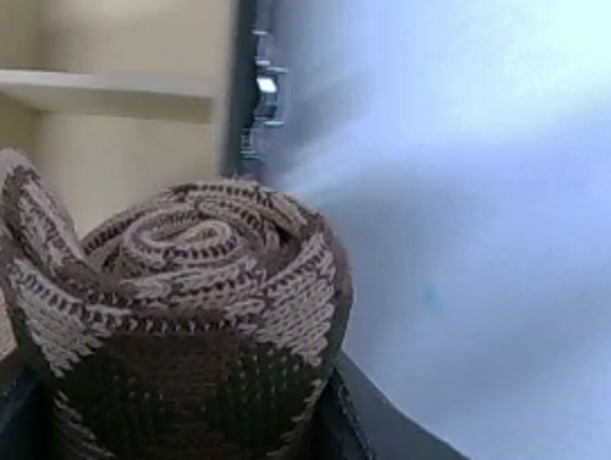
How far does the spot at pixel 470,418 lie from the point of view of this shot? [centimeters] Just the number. 23.9
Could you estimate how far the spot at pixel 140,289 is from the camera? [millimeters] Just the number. 111
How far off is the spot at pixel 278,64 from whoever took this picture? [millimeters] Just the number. 240
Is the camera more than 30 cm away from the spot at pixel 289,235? No.
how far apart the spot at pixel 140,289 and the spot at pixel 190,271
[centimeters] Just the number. 0.8
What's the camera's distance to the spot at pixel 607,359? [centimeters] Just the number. 23.8
